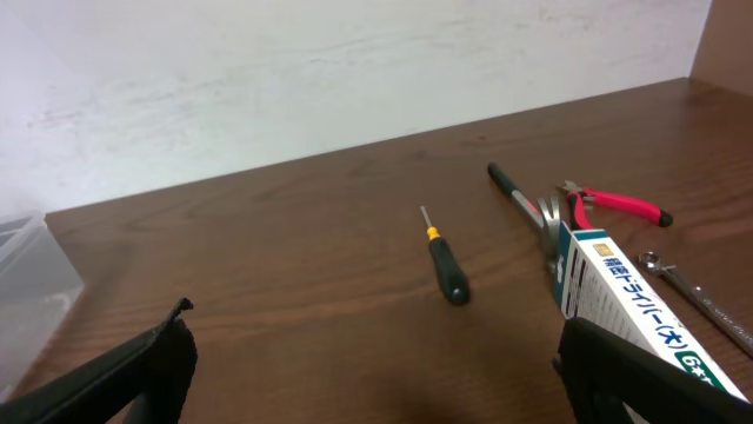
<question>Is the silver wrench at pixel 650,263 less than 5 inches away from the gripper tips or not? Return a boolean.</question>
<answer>False</answer>
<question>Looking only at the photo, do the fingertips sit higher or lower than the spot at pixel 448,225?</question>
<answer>Lower</answer>
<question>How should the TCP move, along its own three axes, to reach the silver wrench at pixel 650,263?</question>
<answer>Right: 8.7 inches, down: 3.7 inches and forward: 7.5 inches</answer>
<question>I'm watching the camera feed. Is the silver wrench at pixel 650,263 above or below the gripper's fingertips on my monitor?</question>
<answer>Above</answer>
